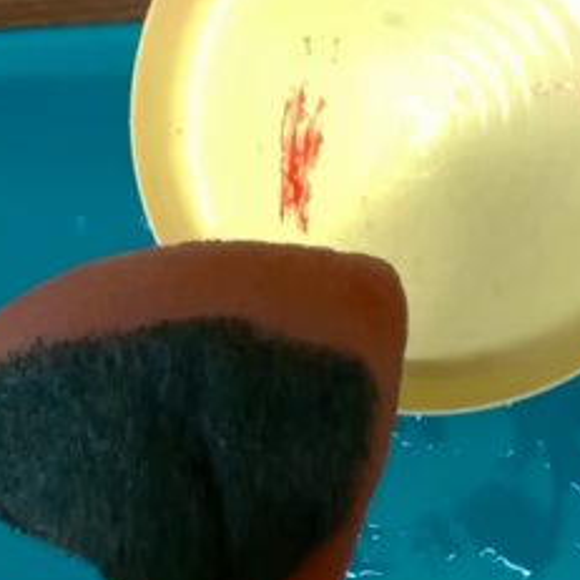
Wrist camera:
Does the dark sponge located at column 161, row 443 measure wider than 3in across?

no

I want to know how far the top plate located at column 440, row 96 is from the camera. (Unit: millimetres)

Somewhere near 265mm.

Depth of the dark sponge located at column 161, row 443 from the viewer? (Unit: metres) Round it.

I'd say 0.08m.

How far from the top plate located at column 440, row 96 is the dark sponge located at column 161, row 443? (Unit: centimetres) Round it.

Around 22cm.

